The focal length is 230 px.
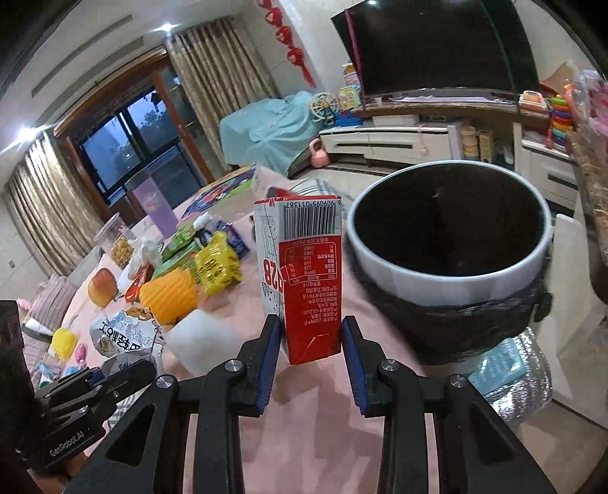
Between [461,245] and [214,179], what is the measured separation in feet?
9.436

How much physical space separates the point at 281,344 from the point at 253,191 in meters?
0.345

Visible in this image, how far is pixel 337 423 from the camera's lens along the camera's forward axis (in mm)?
115

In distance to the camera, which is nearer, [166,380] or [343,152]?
[166,380]

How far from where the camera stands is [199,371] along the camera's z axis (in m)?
0.158

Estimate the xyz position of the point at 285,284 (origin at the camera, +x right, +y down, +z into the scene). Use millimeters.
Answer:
(-10, 10, 101)

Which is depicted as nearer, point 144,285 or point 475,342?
point 475,342

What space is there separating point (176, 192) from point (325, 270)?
4217 millimetres

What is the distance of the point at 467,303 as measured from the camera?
0.406 feet

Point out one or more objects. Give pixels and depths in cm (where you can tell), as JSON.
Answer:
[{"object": "apple", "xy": [101, 287]}, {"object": "black liner", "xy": [448, 243], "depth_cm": 29.1}, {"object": "purple cup", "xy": [156, 207], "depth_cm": 49.5}, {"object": "snack jar", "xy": [116, 243], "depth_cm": 45.5}, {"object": "wrapper", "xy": [125, 338], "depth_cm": 12.3}, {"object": "white foam block", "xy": [201, 342]}]

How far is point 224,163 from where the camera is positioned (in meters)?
2.409

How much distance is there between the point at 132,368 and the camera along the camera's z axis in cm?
10.8

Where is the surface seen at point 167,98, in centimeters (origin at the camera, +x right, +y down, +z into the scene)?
(-163.4, -187.1, 183.4)

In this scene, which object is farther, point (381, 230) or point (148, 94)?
point (148, 94)

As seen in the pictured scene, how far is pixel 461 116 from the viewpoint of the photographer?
813mm

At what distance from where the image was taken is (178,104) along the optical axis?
198.5 cm

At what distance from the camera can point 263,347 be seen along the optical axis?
0.090 meters

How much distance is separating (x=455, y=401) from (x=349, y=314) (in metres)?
0.118
